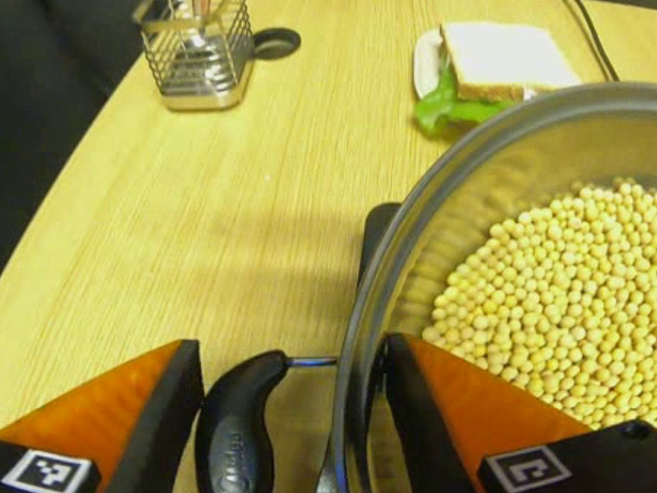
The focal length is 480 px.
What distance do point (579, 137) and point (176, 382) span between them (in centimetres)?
18.7

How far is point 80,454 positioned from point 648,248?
9.24 inches

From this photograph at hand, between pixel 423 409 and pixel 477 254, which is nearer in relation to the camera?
pixel 423 409

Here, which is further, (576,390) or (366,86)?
(366,86)

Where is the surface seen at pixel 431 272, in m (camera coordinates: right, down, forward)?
(0.042, 0.013, 0.187)

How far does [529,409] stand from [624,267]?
124 mm

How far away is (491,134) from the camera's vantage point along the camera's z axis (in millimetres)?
162

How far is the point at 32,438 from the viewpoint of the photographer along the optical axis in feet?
0.27

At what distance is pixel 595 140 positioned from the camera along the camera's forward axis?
182mm

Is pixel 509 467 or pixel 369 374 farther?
pixel 369 374

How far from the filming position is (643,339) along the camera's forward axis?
17.3 centimetres

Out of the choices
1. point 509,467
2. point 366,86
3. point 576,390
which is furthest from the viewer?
point 366,86

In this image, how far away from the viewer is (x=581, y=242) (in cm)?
19.6

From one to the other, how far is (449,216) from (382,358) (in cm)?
6.7

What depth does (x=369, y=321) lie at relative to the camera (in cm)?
13.6

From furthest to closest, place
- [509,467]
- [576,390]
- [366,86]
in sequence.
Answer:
[366,86] > [576,390] > [509,467]

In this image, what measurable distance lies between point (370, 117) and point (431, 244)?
185 mm

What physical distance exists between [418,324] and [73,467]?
5.59 inches

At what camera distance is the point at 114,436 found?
93 mm

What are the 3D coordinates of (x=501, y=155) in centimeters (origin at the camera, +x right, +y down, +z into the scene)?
(6.8, -3.7, 16.9)

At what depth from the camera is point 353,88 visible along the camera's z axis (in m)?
0.35

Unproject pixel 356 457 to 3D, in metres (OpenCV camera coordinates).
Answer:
(0.009, 0.066, 0.116)

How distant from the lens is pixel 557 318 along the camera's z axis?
18.1cm
